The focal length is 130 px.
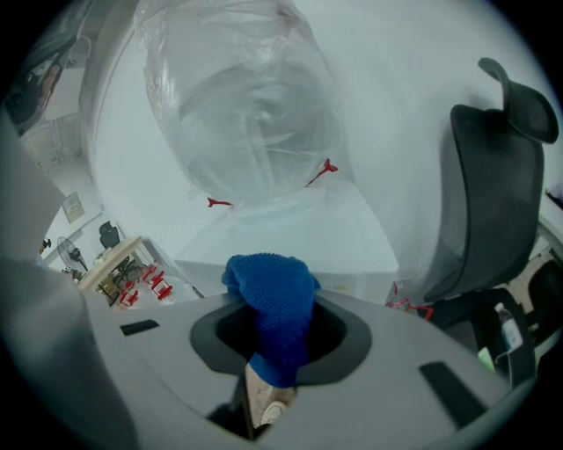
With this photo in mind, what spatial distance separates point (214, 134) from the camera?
10.0cm

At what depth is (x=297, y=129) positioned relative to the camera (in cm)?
11.0

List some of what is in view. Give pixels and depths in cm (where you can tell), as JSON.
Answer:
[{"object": "dispenser", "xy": [291, 237]}, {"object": "blue cloth", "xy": [274, 299], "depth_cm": 7.0}]

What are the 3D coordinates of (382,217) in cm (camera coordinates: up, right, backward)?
(1.3, 27.7, -31.8)

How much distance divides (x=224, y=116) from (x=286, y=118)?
5.3cm

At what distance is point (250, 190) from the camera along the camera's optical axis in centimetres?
15.4

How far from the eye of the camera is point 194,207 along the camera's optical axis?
494 mm

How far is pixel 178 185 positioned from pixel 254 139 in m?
0.554

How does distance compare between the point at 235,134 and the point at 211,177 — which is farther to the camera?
the point at 211,177

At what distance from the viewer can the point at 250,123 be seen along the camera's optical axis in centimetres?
9.5

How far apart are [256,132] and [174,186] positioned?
588 millimetres

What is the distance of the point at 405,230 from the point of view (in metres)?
0.310

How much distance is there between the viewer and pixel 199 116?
0.089 metres

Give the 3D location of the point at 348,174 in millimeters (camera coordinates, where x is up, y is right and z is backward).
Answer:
(117, 163, -295)

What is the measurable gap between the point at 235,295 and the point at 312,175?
16.0 centimetres

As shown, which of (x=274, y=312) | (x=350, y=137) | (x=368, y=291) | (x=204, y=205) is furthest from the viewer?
(x=204, y=205)

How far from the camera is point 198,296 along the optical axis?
0.772 metres

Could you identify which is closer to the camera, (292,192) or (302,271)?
(302,271)
